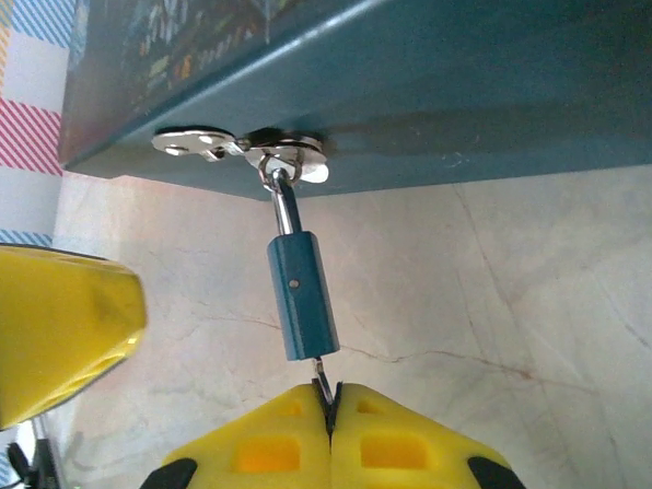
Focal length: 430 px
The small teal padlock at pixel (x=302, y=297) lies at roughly 8.2cm from the camera.
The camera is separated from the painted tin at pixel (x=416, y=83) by 5.6cm.
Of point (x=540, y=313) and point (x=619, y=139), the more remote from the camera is point (x=540, y=313).
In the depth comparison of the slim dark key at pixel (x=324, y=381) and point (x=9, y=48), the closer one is the slim dark key at pixel (x=324, y=381).
